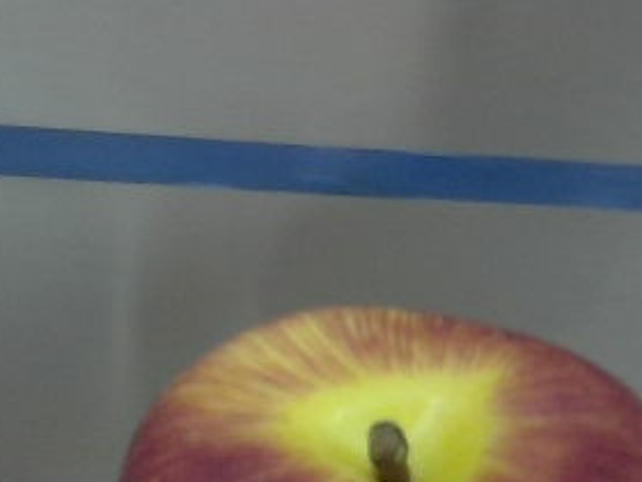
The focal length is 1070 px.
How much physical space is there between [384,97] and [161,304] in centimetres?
6.4

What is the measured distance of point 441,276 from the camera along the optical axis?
23.7cm

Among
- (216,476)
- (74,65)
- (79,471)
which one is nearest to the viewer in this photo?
(216,476)

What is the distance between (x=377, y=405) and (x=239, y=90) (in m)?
0.090

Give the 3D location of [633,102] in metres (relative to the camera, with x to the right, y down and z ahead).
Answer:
(0.069, -0.030, 0.234)

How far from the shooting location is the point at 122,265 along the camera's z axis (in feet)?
0.736

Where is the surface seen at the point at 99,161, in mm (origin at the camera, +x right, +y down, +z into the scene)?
(-45, -16, 218)

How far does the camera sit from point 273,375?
155 mm

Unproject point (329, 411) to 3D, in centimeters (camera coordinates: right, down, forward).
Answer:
(0.1, 2.4, 15.0)

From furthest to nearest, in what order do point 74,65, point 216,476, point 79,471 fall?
point 79,471
point 74,65
point 216,476

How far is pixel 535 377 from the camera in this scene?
0.156m

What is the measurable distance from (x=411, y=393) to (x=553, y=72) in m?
0.102

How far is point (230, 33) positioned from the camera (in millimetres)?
216

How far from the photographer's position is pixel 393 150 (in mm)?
228

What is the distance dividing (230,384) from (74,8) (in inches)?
3.70

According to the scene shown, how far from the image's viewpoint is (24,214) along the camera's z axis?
0.218 meters

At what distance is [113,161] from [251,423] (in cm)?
9.0

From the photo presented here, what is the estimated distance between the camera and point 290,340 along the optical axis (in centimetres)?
16.1

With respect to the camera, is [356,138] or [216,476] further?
[356,138]

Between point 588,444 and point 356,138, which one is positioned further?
point 356,138

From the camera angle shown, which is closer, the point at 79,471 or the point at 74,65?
the point at 74,65

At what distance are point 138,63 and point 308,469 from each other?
0.349ft

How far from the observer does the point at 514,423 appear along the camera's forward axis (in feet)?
0.485
